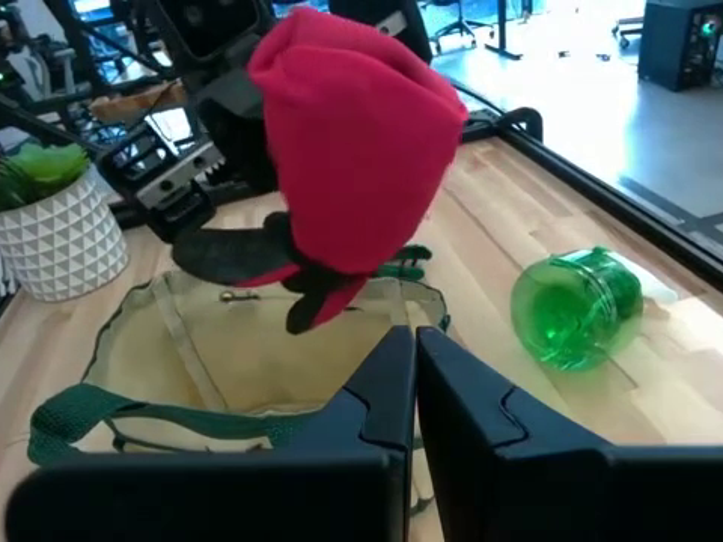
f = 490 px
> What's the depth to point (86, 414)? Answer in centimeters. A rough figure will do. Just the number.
23
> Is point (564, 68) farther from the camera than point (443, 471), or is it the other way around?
point (564, 68)
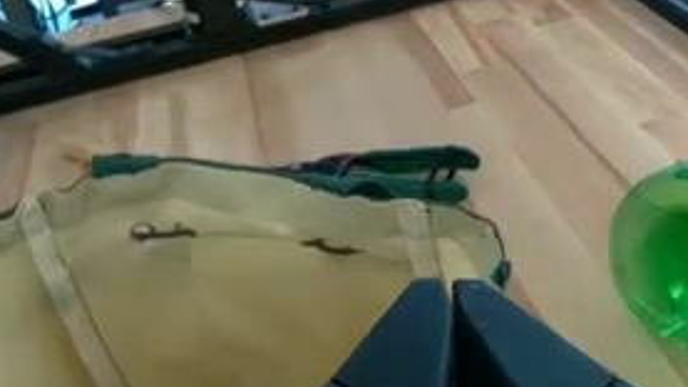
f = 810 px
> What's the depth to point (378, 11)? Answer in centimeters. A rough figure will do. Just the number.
78
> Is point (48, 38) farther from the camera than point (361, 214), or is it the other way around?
point (48, 38)
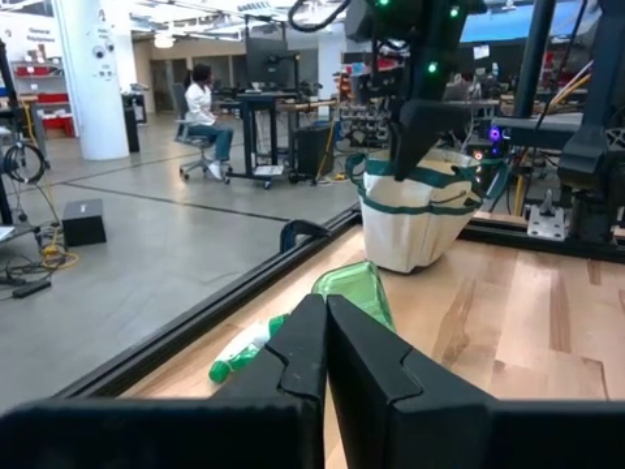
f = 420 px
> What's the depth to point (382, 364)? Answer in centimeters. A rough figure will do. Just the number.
7
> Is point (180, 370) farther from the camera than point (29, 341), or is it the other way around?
point (29, 341)
